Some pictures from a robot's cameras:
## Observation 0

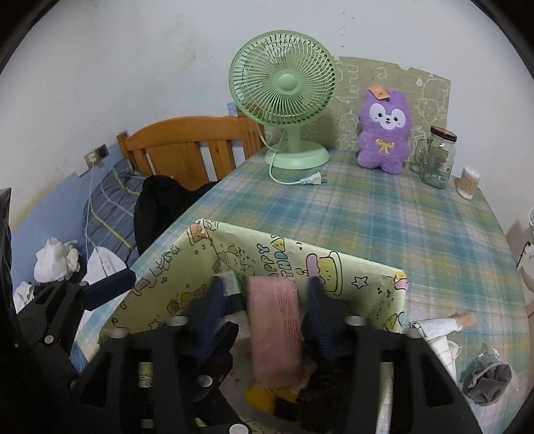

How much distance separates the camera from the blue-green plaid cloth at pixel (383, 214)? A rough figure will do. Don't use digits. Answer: Thirty-two centimetres
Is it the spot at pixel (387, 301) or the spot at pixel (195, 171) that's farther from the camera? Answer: The spot at pixel (195, 171)
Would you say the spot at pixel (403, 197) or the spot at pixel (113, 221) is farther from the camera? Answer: The spot at pixel (113, 221)
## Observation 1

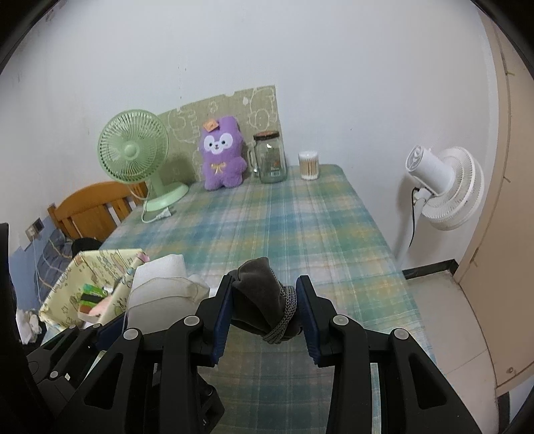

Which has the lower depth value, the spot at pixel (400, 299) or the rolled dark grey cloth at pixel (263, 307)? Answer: The rolled dark grey cloth at pixel (263, 307)
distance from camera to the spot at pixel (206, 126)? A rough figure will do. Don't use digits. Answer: Fifty-six centimetres
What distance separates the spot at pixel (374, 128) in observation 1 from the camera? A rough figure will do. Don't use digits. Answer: Fifty-six centimetres
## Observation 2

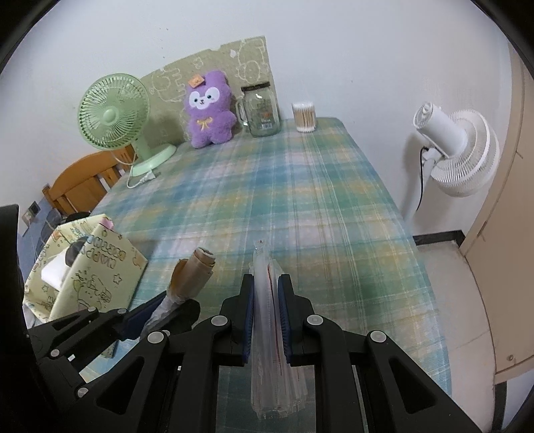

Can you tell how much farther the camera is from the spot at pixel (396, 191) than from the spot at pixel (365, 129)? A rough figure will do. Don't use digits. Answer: Sixteen centimetres
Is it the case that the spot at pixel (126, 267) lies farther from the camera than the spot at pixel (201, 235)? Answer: Nope
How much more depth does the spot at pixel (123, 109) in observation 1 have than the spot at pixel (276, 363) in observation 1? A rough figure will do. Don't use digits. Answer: Thirty-four centimetres
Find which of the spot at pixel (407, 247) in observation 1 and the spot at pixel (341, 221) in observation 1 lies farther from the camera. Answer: The spot at pixel (407, 247) in observation 1
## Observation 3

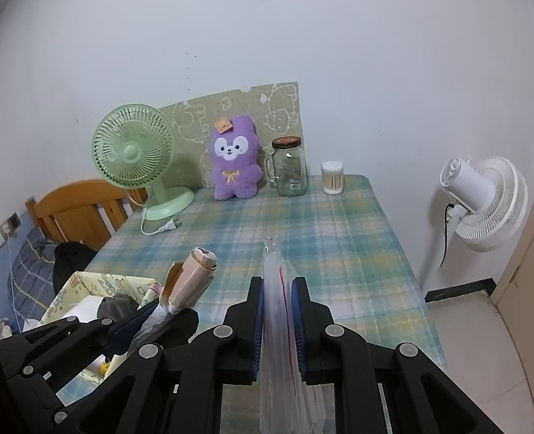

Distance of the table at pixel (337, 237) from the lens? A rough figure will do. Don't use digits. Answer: Forty-four centimetres
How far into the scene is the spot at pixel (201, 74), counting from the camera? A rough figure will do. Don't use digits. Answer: Fifty-seven centimetres
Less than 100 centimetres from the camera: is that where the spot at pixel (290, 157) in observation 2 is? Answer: Yep
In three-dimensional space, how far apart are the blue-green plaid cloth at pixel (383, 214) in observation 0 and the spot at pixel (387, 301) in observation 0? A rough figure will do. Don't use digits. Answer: Twenty-four centimetres
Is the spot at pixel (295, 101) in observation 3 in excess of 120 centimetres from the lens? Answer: Nope
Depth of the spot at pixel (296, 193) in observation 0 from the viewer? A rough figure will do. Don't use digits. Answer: Thirty-nine centimetres
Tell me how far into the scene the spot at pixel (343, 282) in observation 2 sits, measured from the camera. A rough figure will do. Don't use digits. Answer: Nineteen centimetres
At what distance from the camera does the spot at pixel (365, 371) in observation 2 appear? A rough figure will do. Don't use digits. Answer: Six centimetres
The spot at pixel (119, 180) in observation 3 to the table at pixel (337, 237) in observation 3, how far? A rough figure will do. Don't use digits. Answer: Fifty-three centimetres
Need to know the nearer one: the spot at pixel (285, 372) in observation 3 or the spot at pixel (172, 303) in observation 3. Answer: The spot at pixel (285, 372) in observation 3
